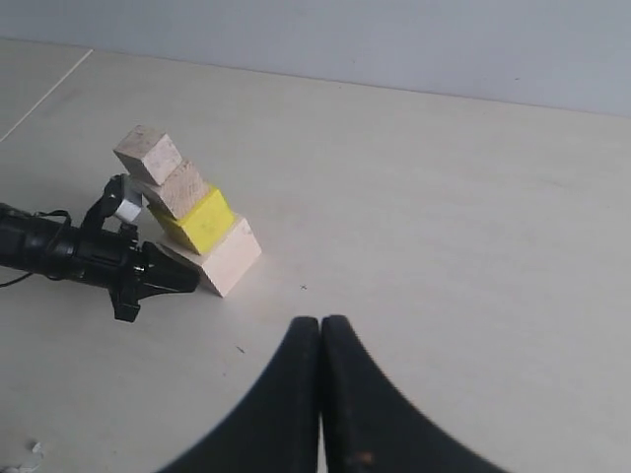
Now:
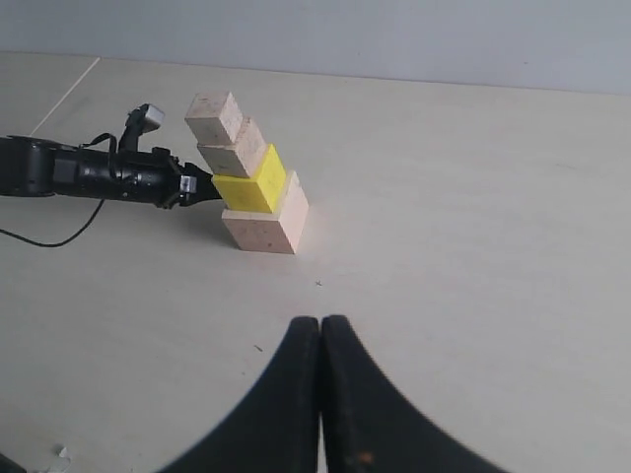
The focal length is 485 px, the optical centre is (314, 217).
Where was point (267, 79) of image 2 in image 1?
[260, 81]
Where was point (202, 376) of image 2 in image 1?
[181, 376]
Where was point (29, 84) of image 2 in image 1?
[17, 73]
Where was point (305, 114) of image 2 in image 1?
[296, 118]
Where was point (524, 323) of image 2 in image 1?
[502, 334]
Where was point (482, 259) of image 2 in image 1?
[465, 270]
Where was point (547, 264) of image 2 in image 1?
[528, 277]
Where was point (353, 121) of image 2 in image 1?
[343, 128]
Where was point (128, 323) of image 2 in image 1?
[108, 320]
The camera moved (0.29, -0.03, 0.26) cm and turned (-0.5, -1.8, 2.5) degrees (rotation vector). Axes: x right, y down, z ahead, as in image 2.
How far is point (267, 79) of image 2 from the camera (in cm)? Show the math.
In image 1: (260, 81)
Lens distortion: small
Without the rotation = (260, 81) rotated by (0.5, 1.8, -2.5) degrees = (269, 79)
Parallax in x = 269 − 267 = 2 px, too small to triangulate
Depth ≈ 87.4 cm
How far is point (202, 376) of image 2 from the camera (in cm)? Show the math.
In image 1: (181, 376)
Lens distortion: small
Without the rotation = (181, 376) rotated by (0.5, 1.8, -2.5) degrees = (204, 375)
Parallax in x = 204 − 202 = 2 px, too small to triangulate
Depth ≈ 57.5 cm
